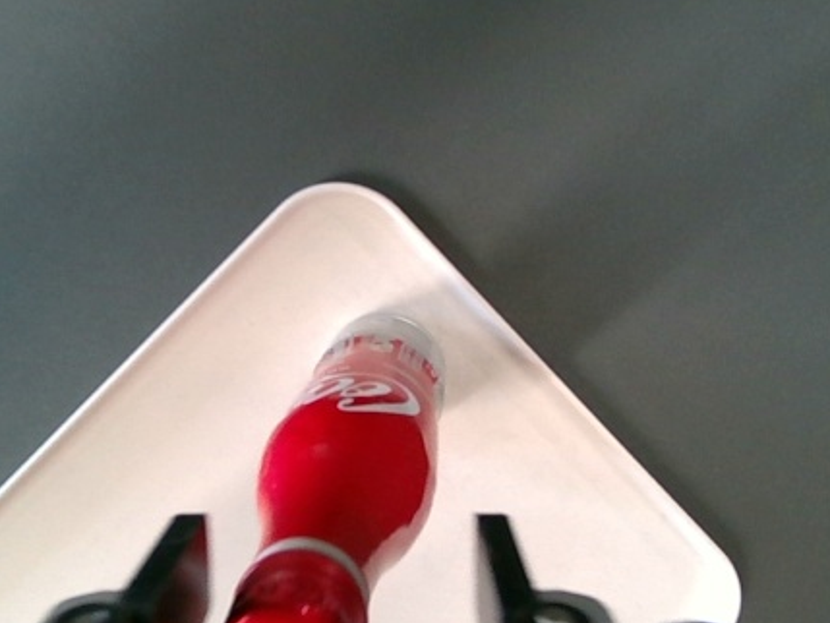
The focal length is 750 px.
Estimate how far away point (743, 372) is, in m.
0.310
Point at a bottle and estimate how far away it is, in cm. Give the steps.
Pixel: (345, 476)
Endpoints: (258, 494), (418, 531)
Apparent span = √((418 − 258)² + (531 − 494)²) = 164 px
Physical span ≈ 4.1 cm
Depth = focal length × physical span / apparent span = 750 × 4.1 / 164 = 18.7 cm
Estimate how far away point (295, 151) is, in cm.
31.1
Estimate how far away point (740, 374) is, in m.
0.310
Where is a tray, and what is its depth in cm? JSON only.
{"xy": [169, 436], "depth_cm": 33.4}
